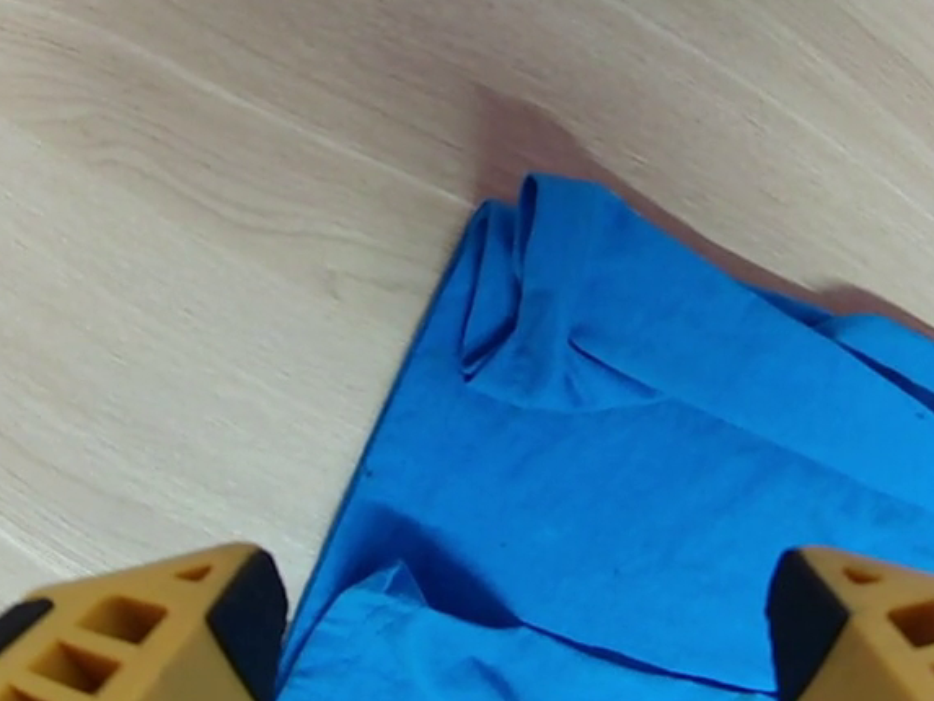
- fingertips → the folded blue cloth at column 706, row 458 (millimeters): 159
